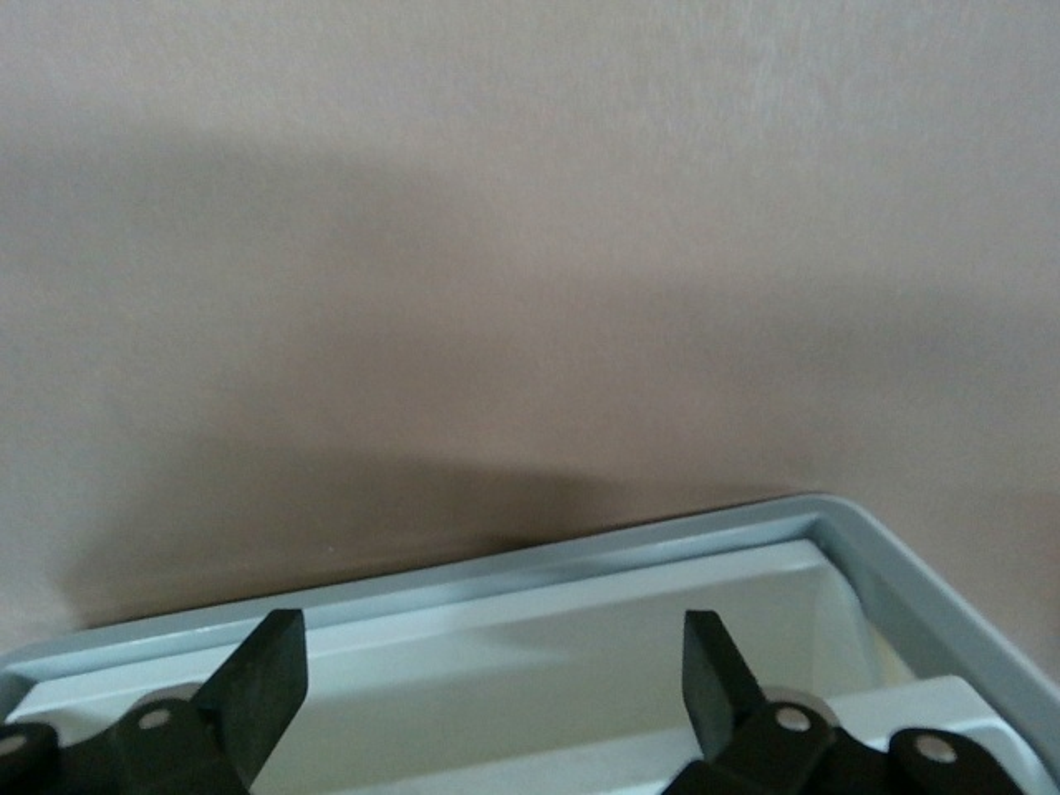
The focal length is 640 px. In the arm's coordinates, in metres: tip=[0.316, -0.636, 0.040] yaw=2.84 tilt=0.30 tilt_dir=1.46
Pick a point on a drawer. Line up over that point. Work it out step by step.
Drawer: at (663, 547)
Spot straight below the gripper: (494, 647)
Gap right in the picture ≈ 0.052 m
Gap up in the picture ≈ 0.005 m
Picture right, in the arm's axes = (cos(yaw), sin(yaw)) = (cos(2.84), sin(2.84)) = (-0.955, 0.297)
Picture up, in the arm's axes = (-sin(yaw), cos(yaw)) = (-0.297, -0.955)
Move = gap right · picture right + gap up · picture up = 0.052 · (-0.955, 0.297) + 0.005 · (-0.297, -0.955) = (-0.051, 0.011) m
Goal = tip + move = (0.316, -0.636) + (-0.051, 0.011) = (0.265, -0.625) m
Length of the move = √((-0.051)² + 0.011²) = 0.052 m
Lined up to begin with (within 0.02 m)? 0.052 ≥ 0.02, so no
